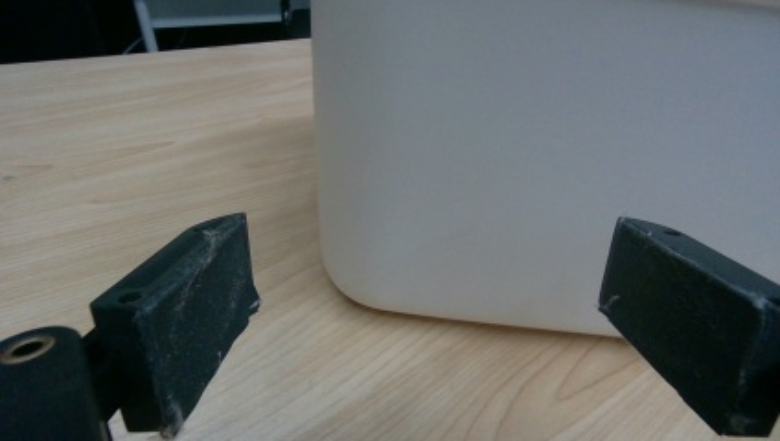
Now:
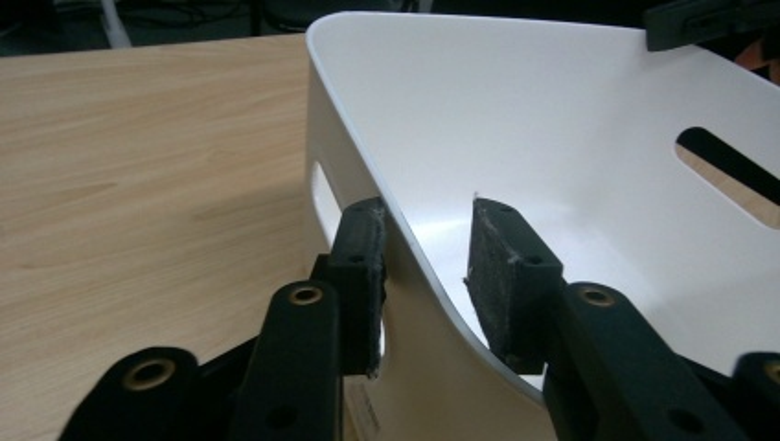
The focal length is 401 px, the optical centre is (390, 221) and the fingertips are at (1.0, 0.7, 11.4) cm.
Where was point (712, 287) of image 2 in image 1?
out of view
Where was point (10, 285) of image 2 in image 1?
[80, 215]
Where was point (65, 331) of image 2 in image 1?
[130, 250]
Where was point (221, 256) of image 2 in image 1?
[274, 194]
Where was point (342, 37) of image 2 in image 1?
out of view
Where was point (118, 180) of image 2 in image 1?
[176, 140]
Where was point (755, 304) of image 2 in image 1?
out of view
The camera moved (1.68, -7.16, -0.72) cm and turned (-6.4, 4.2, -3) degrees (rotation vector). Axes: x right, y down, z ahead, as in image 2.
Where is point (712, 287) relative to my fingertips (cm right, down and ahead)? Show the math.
Same point in image 1: out of view, so can't triangulate
Depth by eye ≈ 24.4 cm
Right of the camera ≈ 19.9 cm
Down from the camera ≈ 4.1 cm
From the fingertips = (right, down, depth) − fingertips = (19.9, 4.1, 24.4) − (1.0, 0.7, 11.4) = (18.9, 3.4, 13.0) cm
Between the fingers? no
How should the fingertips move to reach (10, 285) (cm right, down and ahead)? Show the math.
Same point in image 1: (80, 215)
Lens distortion: small
Without the rotation = (80, 215) rotated by (6.4, -4.2, 3) degrees = (28, 150)
Parallax in y = 150 − 285 = -135 px
Pixels from centre = 150 − 221 = -71 px
Depth = (focal length × move down − pixels from centre × move ahead) / parallax = (401 × (-7.16) − (-71) × (-0.72)) / (-135) = (-2871.16 − 51.12) / (-135) = -2922.28 / (-135) = 21.6 cm
Right of the camera ≈ -20.7 cm
Down from the camera ≈ 3.5 cm
From the fingertips = (right, down, depth) − fingertips = (-20.7, 3.5, 21.6) − (1.0, 0.7, 11.4) = (-21.7, 2.8, 10.2) cm
Between the fingers? no
